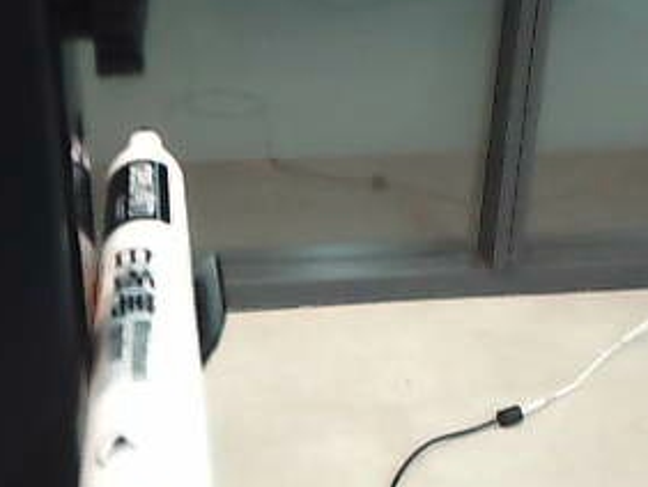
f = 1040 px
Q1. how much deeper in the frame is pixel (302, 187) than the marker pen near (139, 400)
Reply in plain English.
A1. Close to 5.7 feet.

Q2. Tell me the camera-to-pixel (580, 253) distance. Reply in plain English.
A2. Somewhere near 6.5 feet.

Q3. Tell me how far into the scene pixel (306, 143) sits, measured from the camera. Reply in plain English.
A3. 6.0 feet from the camera.

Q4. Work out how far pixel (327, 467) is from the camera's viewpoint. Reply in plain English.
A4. Roughly 5.1 feet from the viewpoint.

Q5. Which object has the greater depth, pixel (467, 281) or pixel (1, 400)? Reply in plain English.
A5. Pixel (467, 281), I'd say.

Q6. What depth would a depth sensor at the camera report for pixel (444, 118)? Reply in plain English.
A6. I'd estimate 6.0 feet.

